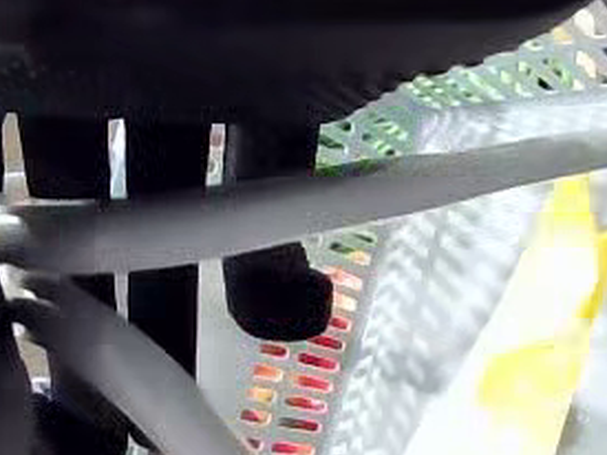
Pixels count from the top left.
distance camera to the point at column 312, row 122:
3.0 inches
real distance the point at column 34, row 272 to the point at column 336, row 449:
12.7 inches
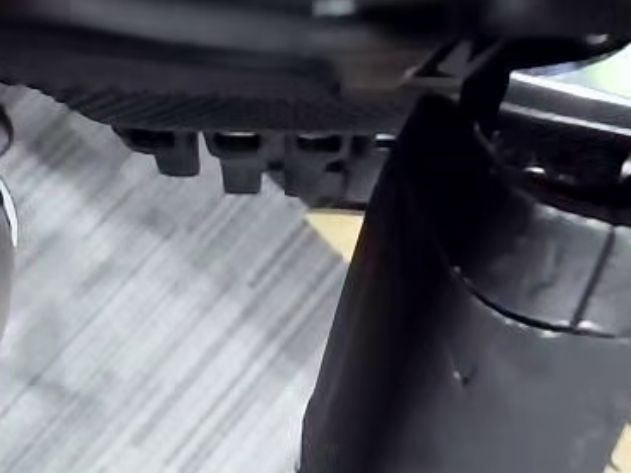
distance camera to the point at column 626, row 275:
1.8 inches
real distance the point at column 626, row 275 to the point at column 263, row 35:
1.6 inches
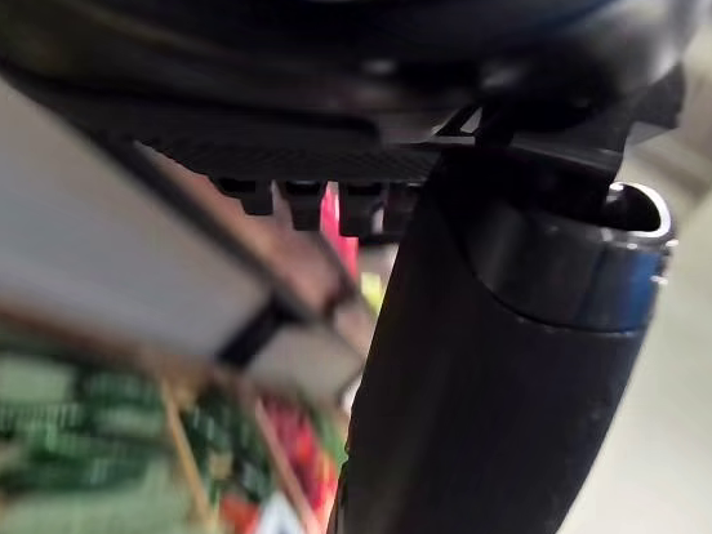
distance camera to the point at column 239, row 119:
2.0 inches
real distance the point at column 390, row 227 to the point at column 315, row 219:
1.2 inches
